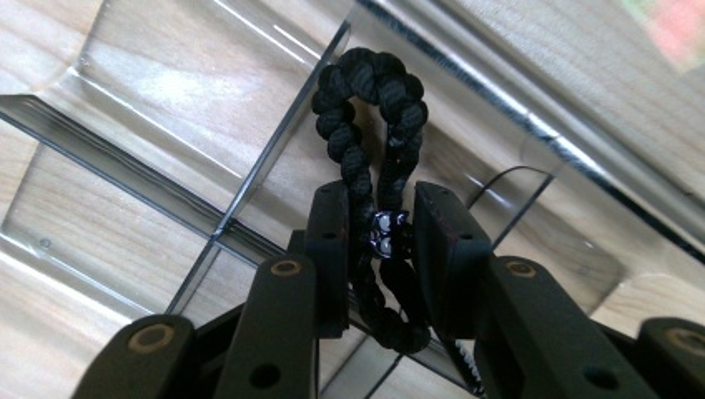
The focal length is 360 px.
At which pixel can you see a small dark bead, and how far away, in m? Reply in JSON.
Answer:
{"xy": [386, 231], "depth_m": 0.089}

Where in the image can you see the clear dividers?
(250, 182)

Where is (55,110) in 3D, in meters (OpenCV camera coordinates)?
(-0.086, -0.026, 0.105)

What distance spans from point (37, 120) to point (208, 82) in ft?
0.168

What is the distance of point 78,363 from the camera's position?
0.128 meters

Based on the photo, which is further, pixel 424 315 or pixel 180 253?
pixel 180 253

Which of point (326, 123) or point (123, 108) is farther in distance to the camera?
point (123, 108)

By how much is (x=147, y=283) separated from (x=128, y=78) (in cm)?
6.5

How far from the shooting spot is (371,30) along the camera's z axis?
0.099m

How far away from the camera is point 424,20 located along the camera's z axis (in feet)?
0.324

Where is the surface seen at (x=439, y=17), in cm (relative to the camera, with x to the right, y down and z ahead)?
(2.4, -5.0, 9.9)

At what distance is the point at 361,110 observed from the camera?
98mm

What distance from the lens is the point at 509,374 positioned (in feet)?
0.203

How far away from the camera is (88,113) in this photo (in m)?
0.105

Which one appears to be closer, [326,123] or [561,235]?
[326,123]

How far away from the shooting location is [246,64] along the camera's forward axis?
10.2 centimetres

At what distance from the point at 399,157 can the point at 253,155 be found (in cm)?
4.9

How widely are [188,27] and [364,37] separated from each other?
4.9 centimetres

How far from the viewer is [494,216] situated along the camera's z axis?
0.114 meters
